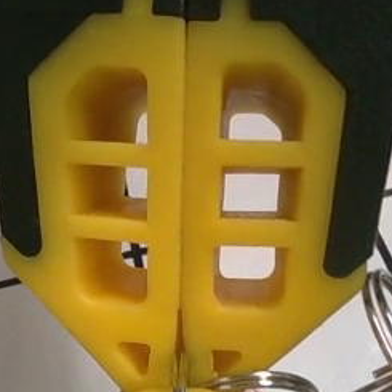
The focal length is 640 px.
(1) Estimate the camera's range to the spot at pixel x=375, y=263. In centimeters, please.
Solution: Roughly 26.1 centimeters.
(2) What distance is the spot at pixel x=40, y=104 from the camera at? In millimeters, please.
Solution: 81 millimeters from the camera.
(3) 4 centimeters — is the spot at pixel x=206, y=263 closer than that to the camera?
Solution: no
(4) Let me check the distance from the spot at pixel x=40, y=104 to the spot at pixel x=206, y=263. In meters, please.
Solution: Around 0.031 meters, point to point.
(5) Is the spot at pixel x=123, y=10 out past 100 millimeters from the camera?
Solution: no
